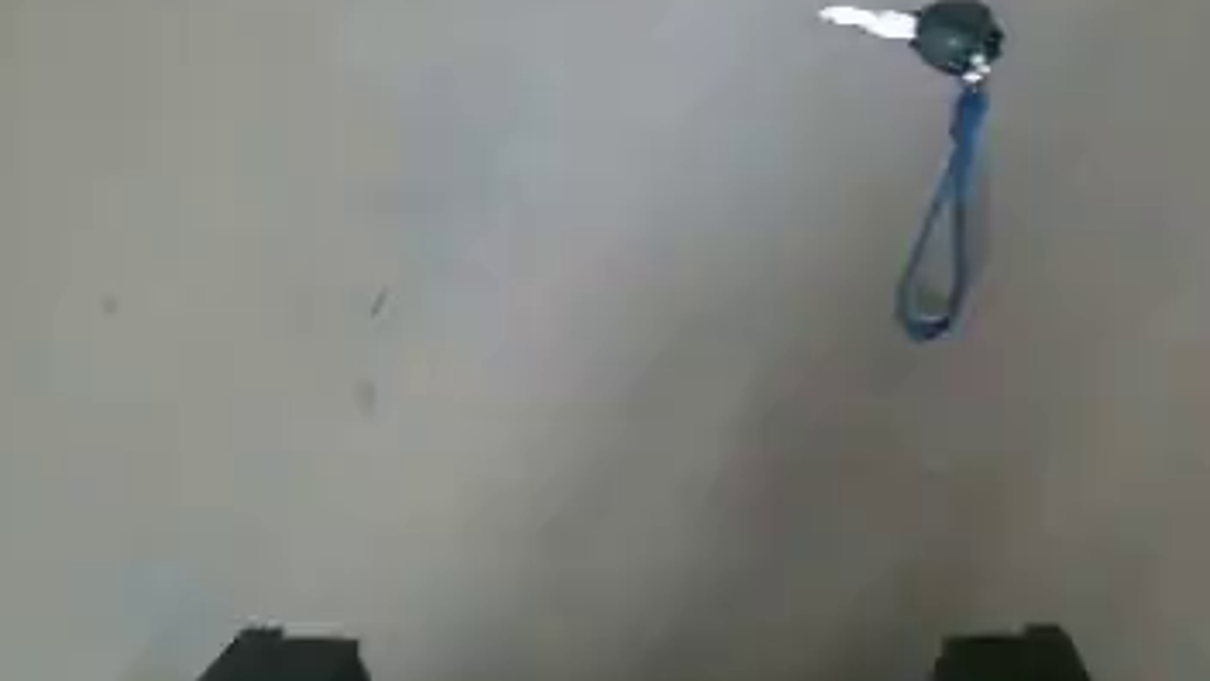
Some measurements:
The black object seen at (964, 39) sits 49.5 cm from the camera.
